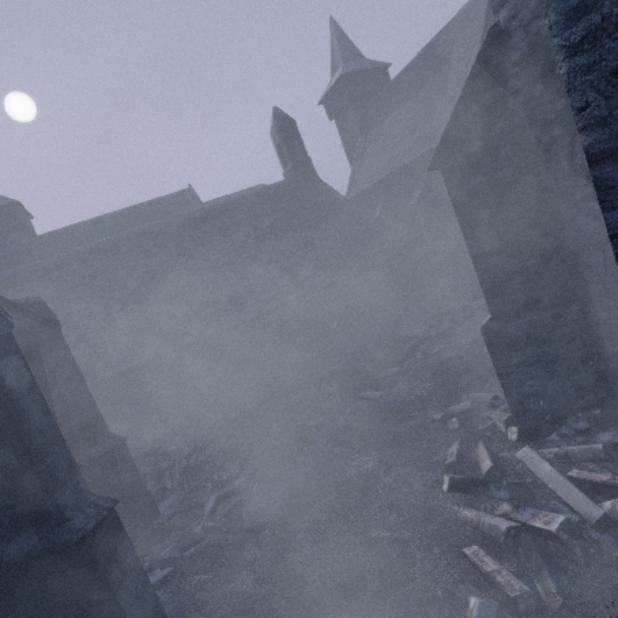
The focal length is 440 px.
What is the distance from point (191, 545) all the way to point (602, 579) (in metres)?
6.07

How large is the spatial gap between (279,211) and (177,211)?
1456 cm

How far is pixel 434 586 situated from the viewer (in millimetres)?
4826

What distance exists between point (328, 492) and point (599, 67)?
22.1 feet

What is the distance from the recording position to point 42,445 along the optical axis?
16.3 ft

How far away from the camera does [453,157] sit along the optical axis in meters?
6.20

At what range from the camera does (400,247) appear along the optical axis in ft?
70.2

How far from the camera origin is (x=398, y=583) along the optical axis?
5112 millimetres

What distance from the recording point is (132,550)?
5.45 m

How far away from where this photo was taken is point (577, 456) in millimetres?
5659

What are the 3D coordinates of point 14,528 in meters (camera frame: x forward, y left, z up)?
(4.95, 3.37, -2.52)

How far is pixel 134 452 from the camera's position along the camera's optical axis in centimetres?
1450

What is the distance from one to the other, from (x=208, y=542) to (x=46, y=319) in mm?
5019

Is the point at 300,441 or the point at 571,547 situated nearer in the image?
the point at 571,547

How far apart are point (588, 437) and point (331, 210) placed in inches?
778

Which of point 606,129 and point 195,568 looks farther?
point 195,568

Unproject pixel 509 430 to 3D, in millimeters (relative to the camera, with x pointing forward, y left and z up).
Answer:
(6672, -3145, -1912)

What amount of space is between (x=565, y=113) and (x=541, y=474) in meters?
4.51

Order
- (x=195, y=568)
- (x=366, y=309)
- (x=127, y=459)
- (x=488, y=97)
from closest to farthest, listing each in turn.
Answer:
(x=488, y=97)
(x=195, y=568)
(x=127, y=459)
(x=366, y=309)

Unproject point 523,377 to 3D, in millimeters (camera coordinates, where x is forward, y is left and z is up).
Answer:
(6552, -3281, -1057)

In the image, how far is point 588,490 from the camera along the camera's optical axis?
17.4 ft

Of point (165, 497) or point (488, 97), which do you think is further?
point (165, 497)

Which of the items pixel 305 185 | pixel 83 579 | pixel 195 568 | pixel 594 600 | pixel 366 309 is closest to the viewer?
pixel 594 600
